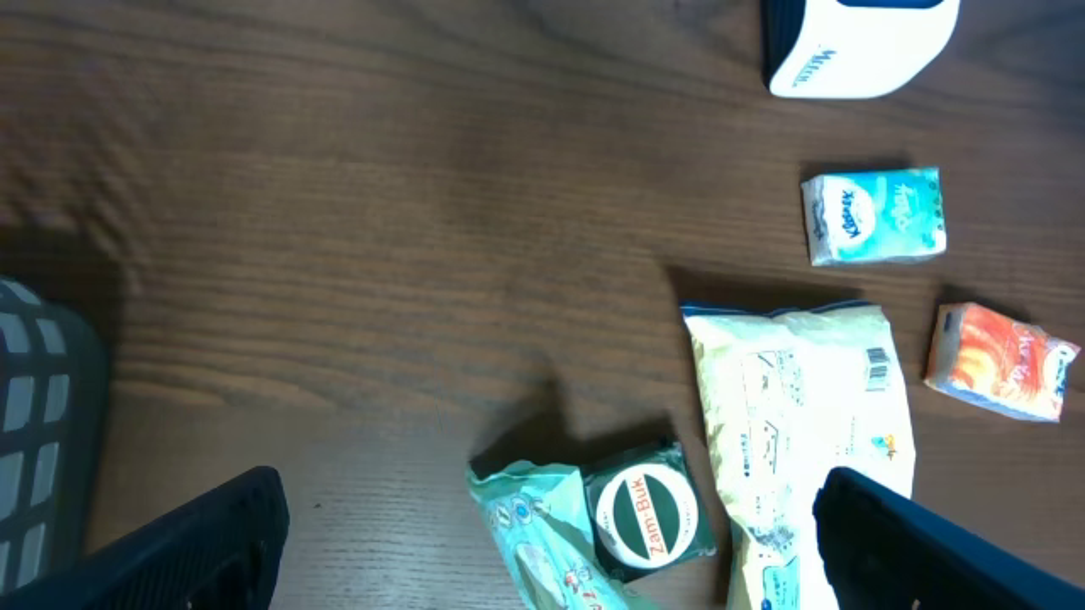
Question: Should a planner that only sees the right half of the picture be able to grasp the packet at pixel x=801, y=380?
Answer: Yes

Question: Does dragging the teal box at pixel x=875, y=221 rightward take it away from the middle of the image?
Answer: Yes

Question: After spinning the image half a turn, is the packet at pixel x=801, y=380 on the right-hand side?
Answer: No

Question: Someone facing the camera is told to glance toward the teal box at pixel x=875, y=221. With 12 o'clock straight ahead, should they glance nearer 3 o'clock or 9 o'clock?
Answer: 9 o'clock

